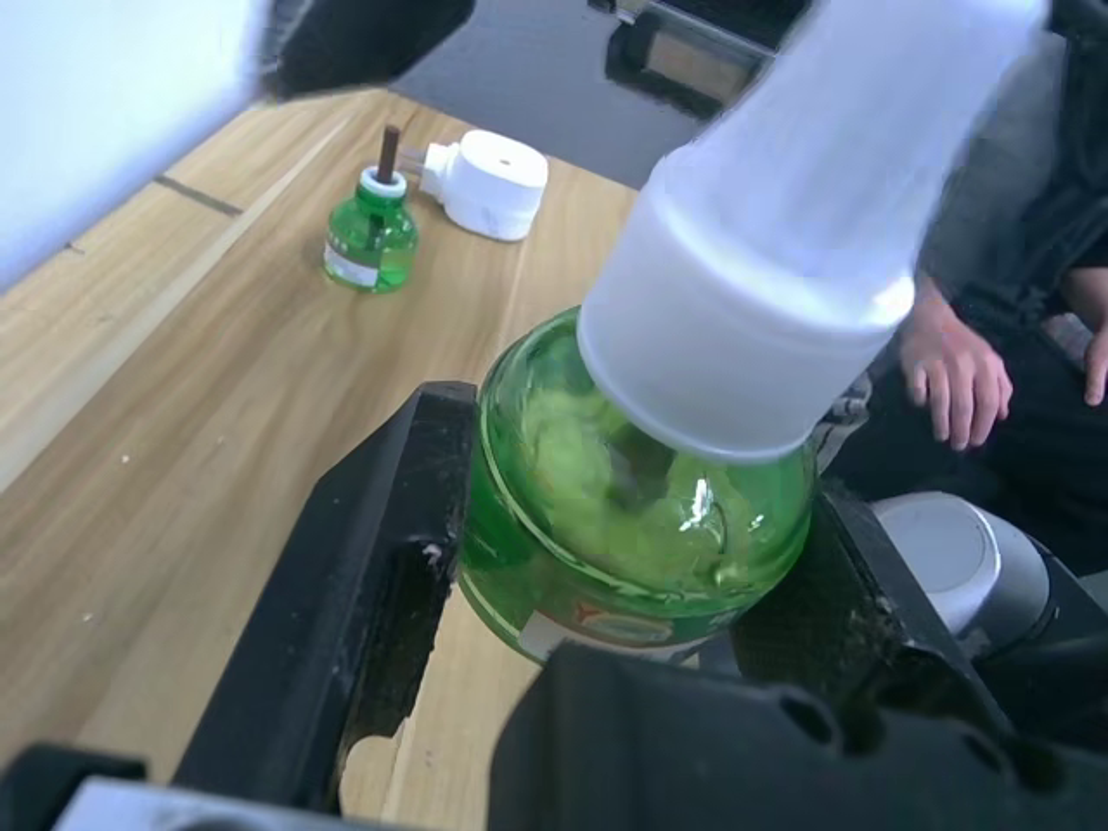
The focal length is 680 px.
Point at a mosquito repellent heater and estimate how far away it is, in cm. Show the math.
Location: (490, 182)
Opposite edges: (424, 160), (539, 204)
Apparent size = √((539 − 424)² + (204 − 160)²) = 123 px
True size ≈ 7.3 cm
Depth = focal length × true size ÷ apparent size = 680 × 7.3 ÷ 123 = 40.4 cm
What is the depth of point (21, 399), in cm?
25.4
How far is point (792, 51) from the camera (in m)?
0.051
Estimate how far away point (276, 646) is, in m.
0.053
